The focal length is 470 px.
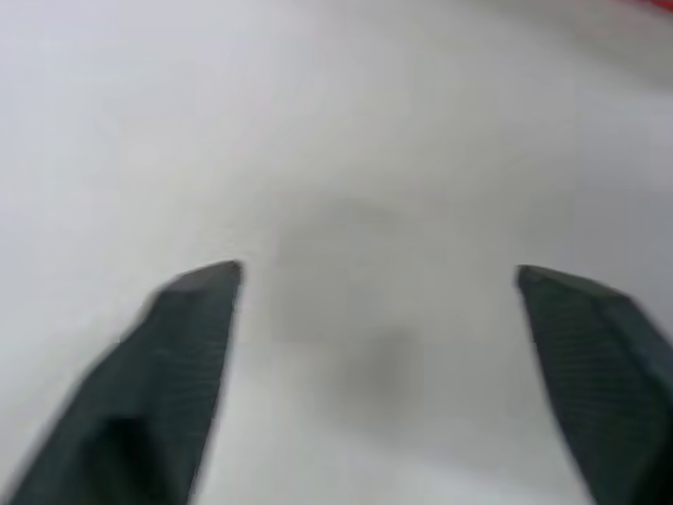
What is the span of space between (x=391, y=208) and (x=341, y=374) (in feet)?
0.151

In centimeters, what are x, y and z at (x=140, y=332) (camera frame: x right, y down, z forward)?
(-2.9, 1.2, 7.1)

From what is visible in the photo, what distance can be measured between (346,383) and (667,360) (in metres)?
0.065

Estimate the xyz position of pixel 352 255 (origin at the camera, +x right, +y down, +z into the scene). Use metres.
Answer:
(0.004, 0.001, 0.121)

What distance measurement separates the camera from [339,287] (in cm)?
11.7

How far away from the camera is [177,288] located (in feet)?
0.265

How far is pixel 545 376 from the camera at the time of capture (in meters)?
0.088

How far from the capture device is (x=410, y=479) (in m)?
0.099

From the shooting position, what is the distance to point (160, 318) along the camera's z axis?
0.072 metres

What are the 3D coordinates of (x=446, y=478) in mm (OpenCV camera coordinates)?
(23, 48, 98)

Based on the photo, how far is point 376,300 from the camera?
0.385ft

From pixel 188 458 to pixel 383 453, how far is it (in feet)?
0.153

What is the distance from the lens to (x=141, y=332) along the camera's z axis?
70 mm

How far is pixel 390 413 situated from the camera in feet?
0.349

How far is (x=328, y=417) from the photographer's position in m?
0.104
